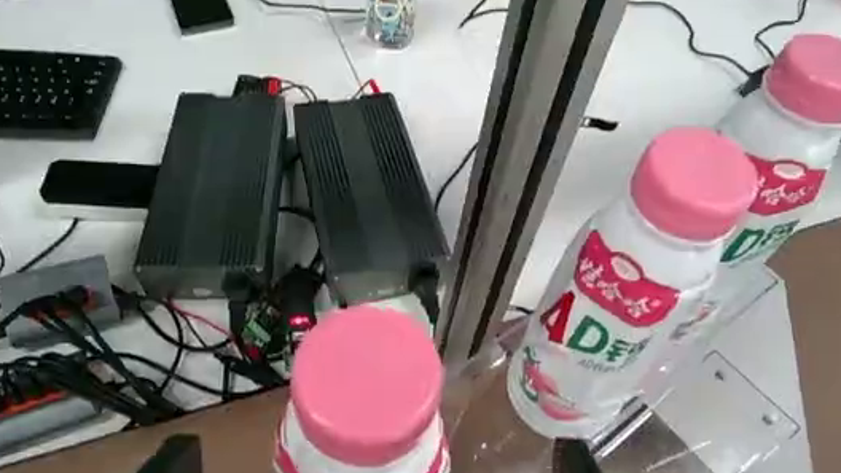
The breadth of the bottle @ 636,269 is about 53 mm.
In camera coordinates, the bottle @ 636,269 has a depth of 232 mm.
